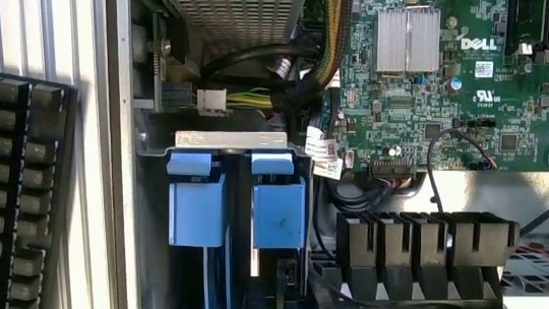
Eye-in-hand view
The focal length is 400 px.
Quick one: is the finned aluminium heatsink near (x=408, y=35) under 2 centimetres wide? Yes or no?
no
